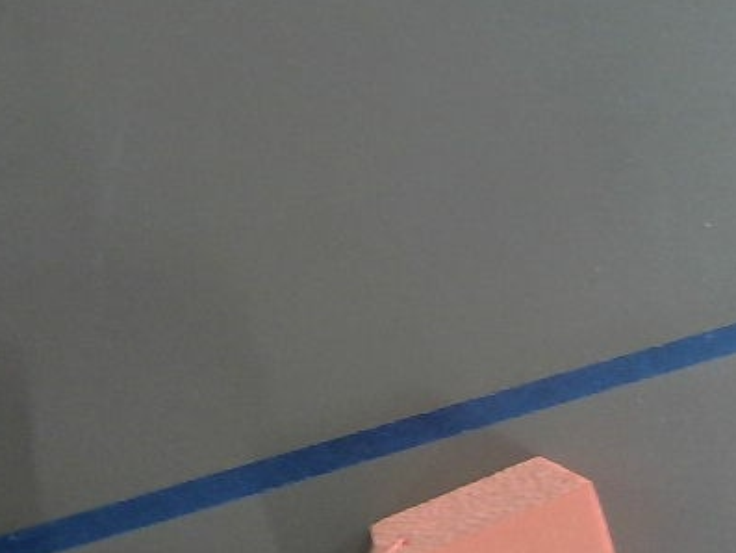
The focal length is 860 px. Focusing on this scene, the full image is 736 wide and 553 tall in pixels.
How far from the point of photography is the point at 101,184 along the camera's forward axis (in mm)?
282

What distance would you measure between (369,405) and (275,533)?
1.88 inches

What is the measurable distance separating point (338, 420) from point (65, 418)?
8.2 cm

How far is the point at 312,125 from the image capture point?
0.29 metres

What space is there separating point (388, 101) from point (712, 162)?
0.12 meters

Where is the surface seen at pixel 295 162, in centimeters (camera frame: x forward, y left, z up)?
(28.6, 2.4, 3.8)

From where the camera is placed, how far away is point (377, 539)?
25.6 cm

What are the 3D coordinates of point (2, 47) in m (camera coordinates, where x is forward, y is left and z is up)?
(0.285, 0.117, 0.074)

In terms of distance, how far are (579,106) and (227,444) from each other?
0.16 m

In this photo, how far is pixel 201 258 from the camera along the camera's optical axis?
0.28 meters

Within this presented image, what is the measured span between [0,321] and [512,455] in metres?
0.17

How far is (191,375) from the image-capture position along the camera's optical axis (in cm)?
27.8

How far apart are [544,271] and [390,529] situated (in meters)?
0.10

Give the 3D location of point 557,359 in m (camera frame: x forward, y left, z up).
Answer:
(0.284, -0.063, -0.028)

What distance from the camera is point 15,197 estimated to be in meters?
0.28

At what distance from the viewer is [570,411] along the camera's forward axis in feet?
0.93

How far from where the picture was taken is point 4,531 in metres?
0.27

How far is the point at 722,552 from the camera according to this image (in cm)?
28.1
